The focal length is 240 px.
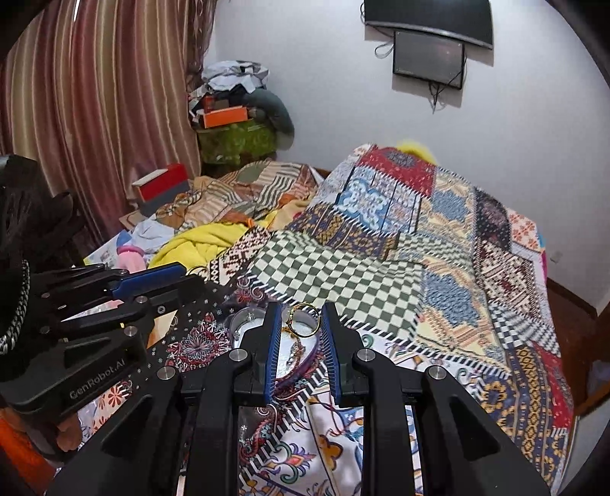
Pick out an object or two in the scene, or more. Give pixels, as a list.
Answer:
- curtain (95,114)

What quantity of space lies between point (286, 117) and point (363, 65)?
642mm

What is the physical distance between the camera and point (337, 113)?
1.330 m

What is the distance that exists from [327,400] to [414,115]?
1.429m

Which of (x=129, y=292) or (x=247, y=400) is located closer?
(x=247, y=400)

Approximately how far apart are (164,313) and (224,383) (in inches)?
3.01

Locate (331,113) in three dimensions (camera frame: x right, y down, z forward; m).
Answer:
(0.224, -0.914, 1.352)

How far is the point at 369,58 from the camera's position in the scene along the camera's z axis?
98.3 cm

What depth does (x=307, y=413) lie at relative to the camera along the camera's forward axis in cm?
20.1

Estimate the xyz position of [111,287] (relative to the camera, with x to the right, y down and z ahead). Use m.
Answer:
(-0.117, 0.022, 0.114)

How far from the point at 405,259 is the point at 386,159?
394 mm

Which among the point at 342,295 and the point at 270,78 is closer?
the point at 342,295

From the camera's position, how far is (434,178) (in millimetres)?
622

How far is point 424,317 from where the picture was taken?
0.865 feet

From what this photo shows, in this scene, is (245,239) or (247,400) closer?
(247,400)

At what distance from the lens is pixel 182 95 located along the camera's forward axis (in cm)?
130.1

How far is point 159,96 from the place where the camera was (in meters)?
1.197

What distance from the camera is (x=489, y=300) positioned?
0.359 m
